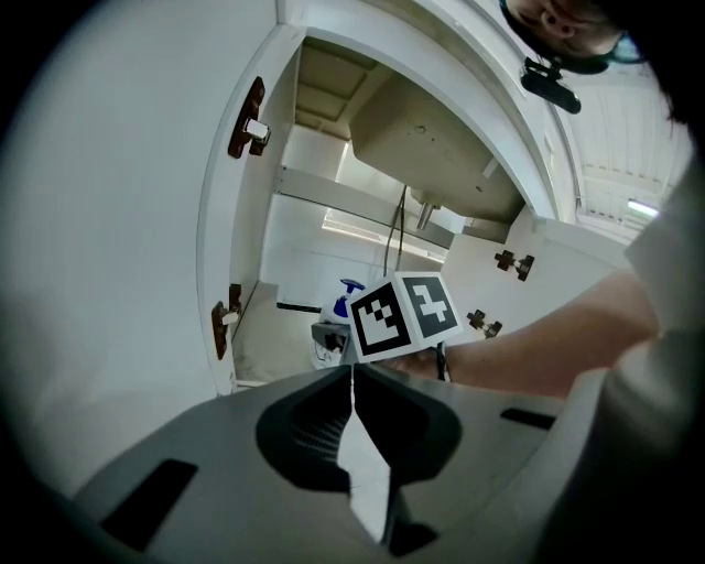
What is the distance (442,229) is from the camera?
696 mm

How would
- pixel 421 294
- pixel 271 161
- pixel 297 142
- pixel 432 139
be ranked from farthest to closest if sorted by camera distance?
pixel 297 142, pixel 271 161, pixel 432 139, pixel 421 294

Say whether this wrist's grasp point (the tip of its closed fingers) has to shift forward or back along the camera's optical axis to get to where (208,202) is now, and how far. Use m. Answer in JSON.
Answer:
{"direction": "back", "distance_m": 0.034}

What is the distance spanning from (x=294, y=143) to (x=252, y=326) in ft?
1.773

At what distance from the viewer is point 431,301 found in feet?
0.435

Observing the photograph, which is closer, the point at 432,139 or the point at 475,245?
the point at 432,139

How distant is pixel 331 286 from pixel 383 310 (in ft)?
1.865

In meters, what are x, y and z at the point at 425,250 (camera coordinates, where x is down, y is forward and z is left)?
(-0.167, 0.784, -0.361)

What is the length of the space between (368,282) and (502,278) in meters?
0.512

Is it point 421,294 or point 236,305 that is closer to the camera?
point 421,294

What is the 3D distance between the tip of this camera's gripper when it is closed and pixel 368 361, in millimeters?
29

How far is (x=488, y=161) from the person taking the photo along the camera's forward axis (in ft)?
0.706

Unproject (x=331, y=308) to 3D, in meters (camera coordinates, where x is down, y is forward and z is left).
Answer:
(0.039, 0.255, 0.035)

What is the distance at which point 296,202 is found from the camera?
503 millimetres

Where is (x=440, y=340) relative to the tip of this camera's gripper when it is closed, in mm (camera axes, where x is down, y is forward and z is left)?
(-9, 8, -60)

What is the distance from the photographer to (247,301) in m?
0.375

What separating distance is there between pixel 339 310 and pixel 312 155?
1.661ft

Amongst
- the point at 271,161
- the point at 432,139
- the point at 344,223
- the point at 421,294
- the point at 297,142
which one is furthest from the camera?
the point at 344,223

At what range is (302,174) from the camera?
0.452 meters

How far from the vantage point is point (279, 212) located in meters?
0.497

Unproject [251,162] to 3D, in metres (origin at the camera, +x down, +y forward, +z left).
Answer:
(-0.172, 0.182, 0.144)

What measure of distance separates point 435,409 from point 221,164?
17.0cm

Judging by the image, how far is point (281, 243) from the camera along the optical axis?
0.548 m

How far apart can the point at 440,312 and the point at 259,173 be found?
13.62 inches

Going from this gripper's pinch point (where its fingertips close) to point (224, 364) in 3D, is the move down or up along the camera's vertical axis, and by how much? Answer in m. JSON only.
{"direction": "down", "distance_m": 0.037}

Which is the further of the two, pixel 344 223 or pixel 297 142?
pixel 344 223

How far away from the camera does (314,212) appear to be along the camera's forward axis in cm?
54.3
